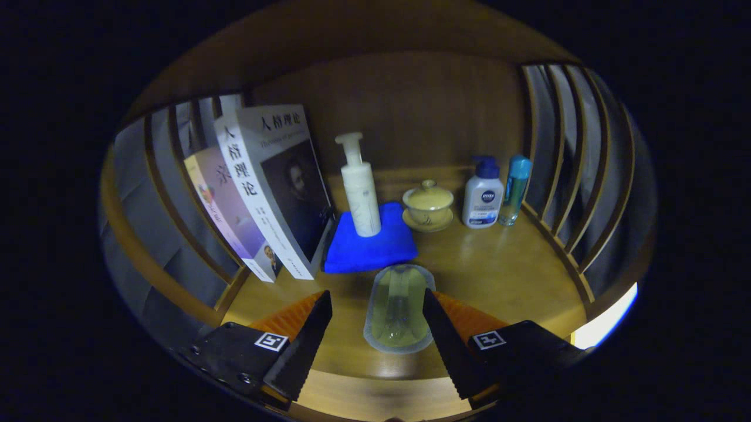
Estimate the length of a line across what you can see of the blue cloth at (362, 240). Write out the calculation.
True size ~ 12.8 cm
Endpoints: (329, 248), (410, 229)
Size in the image = sqrt((410 - 329)**2 + (248 - 229)**2) = 83 px
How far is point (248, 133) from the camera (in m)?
0.134
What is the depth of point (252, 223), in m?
0.223
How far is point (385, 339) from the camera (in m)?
0.148
